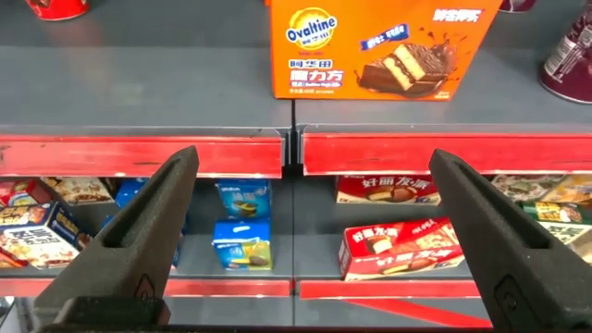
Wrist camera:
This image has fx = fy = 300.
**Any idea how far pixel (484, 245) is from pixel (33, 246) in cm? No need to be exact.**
65 cm

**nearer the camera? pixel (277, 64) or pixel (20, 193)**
pixel (277, 64)

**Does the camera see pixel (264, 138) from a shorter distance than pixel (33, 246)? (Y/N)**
Y

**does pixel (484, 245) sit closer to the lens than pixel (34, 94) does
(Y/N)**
Y

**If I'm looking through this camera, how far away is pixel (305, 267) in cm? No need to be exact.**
63 cm

